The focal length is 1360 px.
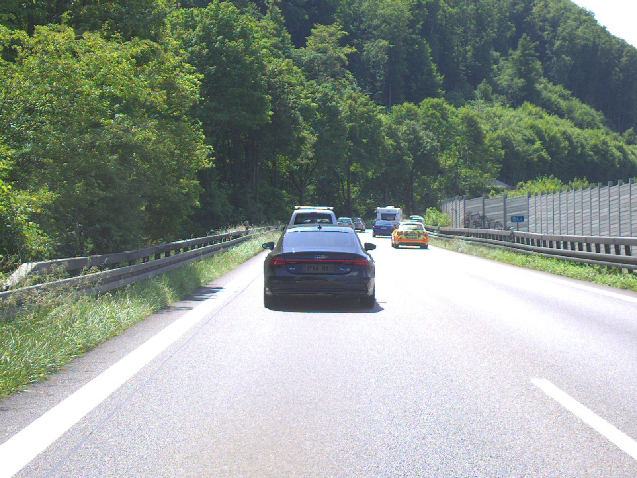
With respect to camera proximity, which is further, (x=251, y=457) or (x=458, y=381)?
(x=458, y=381)

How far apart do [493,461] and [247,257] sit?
3316 cm

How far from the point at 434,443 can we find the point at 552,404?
238cm

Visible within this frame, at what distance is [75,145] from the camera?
22.8 m

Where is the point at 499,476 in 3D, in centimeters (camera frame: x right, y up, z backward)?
(109, -142, -820)

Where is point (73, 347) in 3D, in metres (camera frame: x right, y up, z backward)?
(-2.49, -1.09, -13.88)

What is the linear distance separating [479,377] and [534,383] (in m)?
0.59

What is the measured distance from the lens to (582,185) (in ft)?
225

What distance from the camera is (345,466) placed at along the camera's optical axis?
838cm

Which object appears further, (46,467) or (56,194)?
(56,194)

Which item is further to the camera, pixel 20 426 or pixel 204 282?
pixel 204 282

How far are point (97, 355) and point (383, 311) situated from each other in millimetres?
8244

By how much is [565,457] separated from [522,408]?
2.44 meters

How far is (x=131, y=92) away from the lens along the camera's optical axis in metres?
25.2

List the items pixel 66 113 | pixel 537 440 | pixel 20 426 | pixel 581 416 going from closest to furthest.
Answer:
1. pixel 537 440
2. pixel 20 426
3. pixel 581 416
4. pixel 66 113

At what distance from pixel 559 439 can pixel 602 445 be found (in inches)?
15.4

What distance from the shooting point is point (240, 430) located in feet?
32.4

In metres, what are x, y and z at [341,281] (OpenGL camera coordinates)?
(0.37, -0.66, -21.61)

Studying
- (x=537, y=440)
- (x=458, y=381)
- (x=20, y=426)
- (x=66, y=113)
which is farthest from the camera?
(x=66, y=113)

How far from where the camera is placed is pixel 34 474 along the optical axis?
317 inches

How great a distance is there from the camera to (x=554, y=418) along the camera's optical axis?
34.5 feet

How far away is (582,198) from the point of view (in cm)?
6754

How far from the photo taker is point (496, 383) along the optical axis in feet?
41.9
